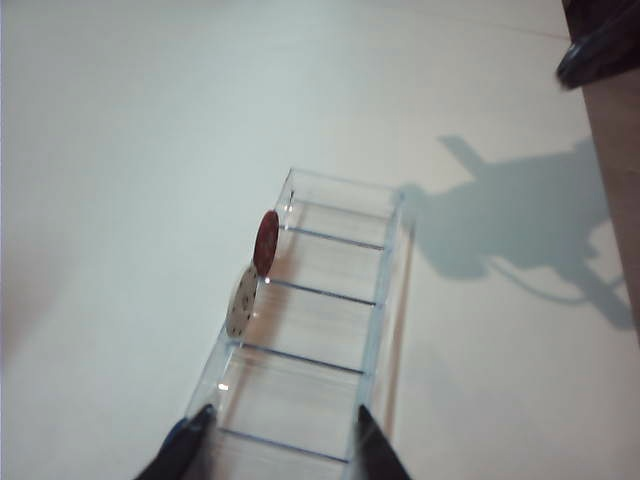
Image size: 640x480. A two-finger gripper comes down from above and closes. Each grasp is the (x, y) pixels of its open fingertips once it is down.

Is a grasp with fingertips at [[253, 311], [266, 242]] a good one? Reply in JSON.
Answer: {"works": false, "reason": "too_narrow"}

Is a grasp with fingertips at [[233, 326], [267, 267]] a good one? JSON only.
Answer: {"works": false, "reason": "too_narrow"}

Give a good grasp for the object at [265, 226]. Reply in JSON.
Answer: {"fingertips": [[232, 280], [279, 291]]}

